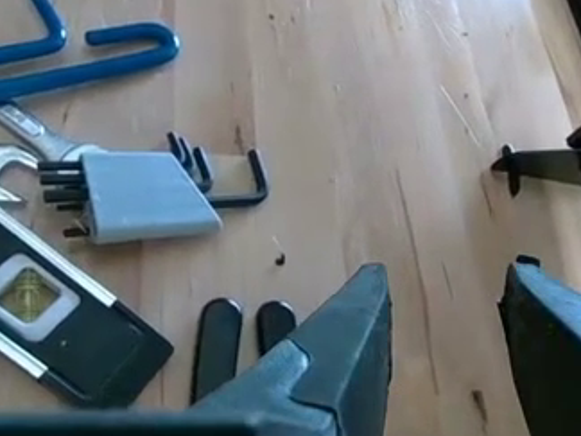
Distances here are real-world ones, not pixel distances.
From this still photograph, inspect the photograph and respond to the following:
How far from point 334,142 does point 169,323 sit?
14.1cm

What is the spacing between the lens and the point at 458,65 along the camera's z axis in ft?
1.36

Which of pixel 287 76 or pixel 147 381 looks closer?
pixel 147 381

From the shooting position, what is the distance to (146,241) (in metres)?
0.29

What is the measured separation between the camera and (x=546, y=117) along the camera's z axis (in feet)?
1.40

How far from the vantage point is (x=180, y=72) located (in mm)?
332

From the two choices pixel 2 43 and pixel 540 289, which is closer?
pixel 540 289

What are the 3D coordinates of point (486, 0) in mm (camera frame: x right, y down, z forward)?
(165, -184, 462)

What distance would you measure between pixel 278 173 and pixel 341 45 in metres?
0.11

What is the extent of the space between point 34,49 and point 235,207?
0.397 feet

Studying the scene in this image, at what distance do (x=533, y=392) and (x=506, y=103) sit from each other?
374 mm

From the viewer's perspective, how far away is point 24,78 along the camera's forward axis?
290 mm

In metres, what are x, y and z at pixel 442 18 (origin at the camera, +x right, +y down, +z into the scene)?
(0.117, -0.154, 0.431)

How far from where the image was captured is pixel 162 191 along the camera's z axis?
28.1cm

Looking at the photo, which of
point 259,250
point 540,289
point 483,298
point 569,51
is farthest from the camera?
point 569,51

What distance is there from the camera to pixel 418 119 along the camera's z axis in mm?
379

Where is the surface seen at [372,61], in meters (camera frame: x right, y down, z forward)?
(0.055, -0.106, 0.386)

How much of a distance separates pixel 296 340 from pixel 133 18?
0.30 metres

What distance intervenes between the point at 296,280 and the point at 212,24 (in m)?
0.16

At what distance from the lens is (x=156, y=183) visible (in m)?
0.28

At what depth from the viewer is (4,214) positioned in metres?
0.26

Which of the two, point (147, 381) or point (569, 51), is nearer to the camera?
point (147, 381)

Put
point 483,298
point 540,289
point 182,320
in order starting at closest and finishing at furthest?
point 540,289
point 182,320
point 483,298
